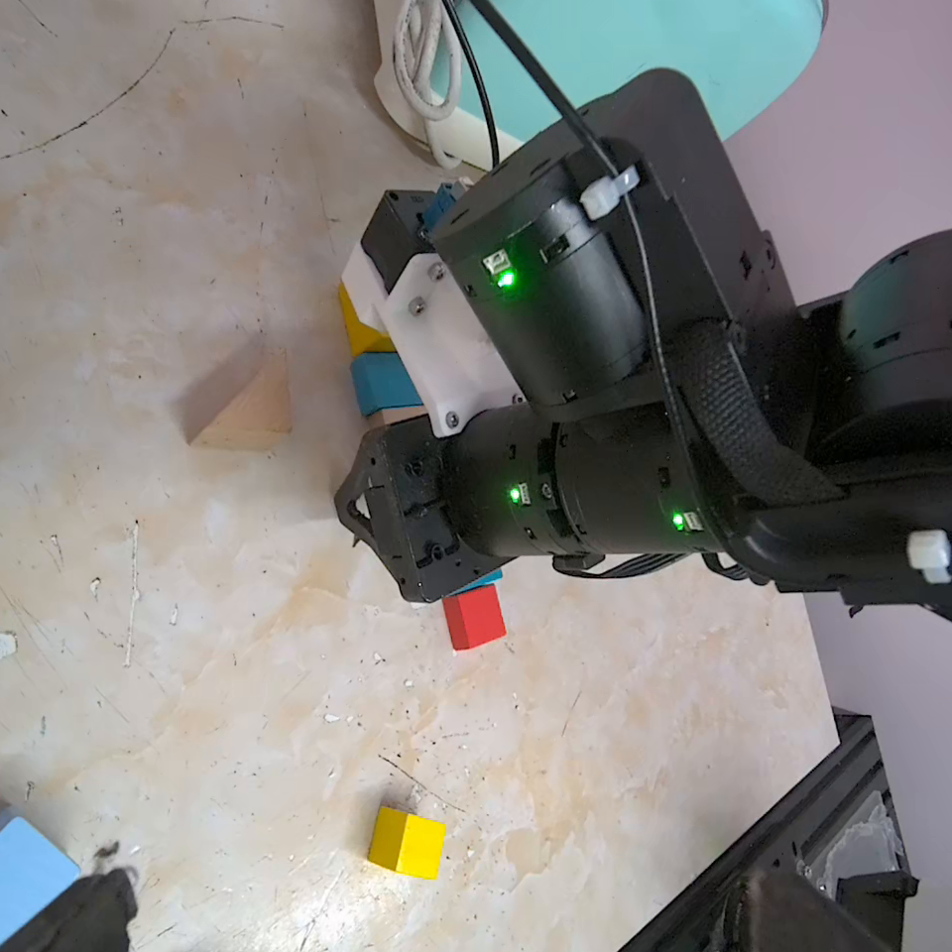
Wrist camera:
Decreasing the gripper's distance from the light blue wooden block at [9, 874] requires a lateral move to the left.
Compared with the yellow wooden cube at [406, 845], the light blue wooden block at [9, 874] sits to the left in the photo.
